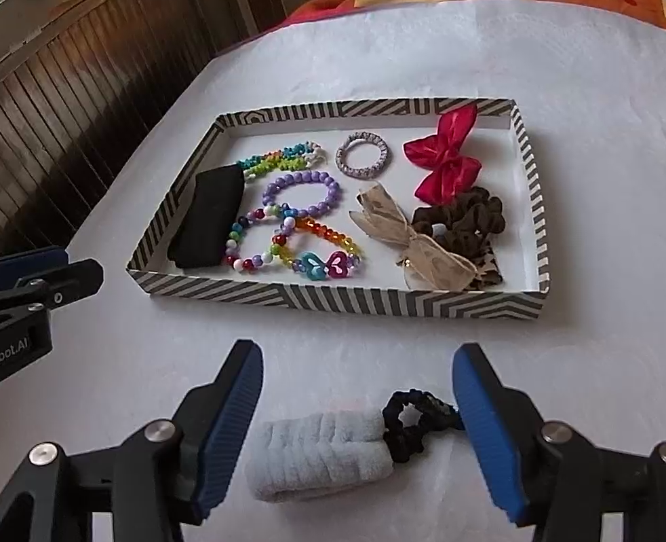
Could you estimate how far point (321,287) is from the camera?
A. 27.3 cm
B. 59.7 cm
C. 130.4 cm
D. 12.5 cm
A. 27.3 cm
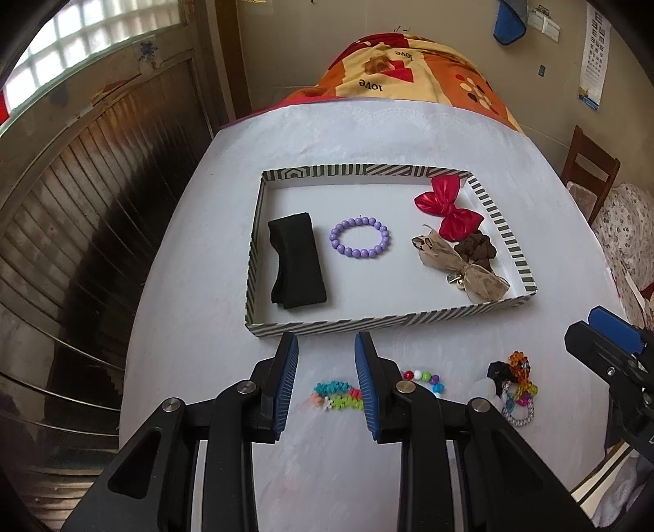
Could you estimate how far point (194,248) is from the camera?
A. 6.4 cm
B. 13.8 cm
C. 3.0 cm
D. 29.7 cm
D. 29.7 cm
